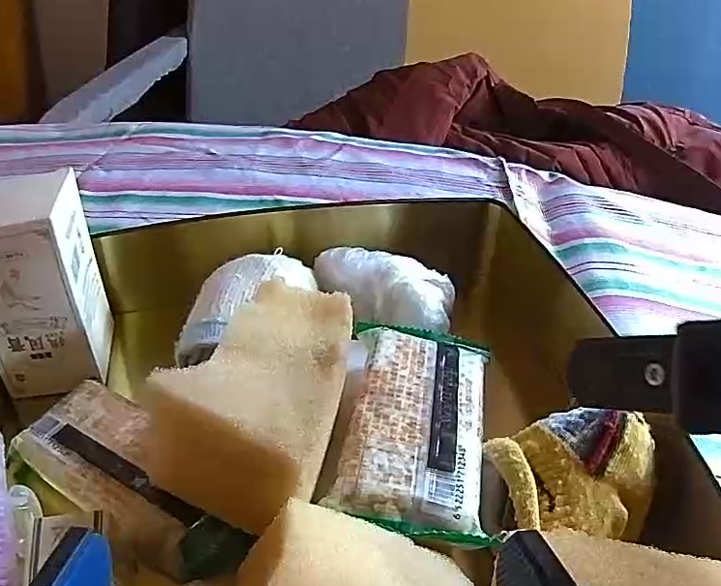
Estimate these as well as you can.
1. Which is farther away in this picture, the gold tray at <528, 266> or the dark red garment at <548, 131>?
dark red garment
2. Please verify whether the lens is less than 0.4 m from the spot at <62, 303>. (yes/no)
yes
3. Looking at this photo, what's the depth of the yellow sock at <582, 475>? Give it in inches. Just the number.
7.4
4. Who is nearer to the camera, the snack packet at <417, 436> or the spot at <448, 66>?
snack packet at <417, 436>
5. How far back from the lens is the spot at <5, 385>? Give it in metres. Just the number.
0.251
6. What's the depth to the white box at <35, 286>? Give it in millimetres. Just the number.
222
